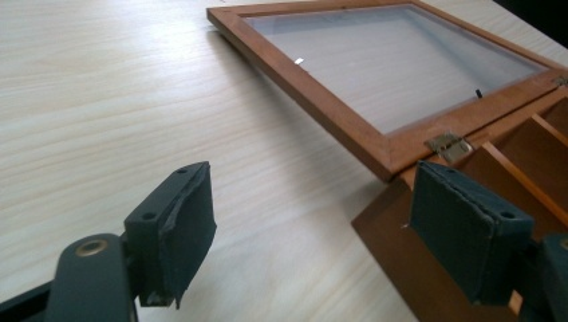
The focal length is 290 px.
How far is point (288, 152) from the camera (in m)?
0.18
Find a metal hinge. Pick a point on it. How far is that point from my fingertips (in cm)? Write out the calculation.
Where the fingertips would meet: pixel (308, 180), depth ≈ 11.4 cm
Metal hinge: pixel (448, 144), depth ≈ 14.5 cm
Ahead = object depth − fingertip depth = 14.5 − 11.4 = 3.1 cm
Right of the fingertips ≈ 7.2 cm
Down from the fingertips ≈ -1.6 cm
Total distance = √(ahead² + right² + down²) = √(3.1² + 7.2² + (-1.6)²) = 8.0 cm
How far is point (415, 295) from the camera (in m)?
0.14
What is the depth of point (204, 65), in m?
0.21
